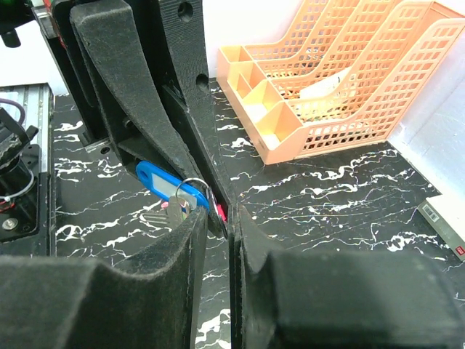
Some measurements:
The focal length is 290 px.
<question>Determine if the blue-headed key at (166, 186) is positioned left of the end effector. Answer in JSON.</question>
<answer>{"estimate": true}</answer>
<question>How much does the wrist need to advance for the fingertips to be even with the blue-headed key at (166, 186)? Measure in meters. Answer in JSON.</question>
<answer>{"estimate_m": 0.016}</answer>
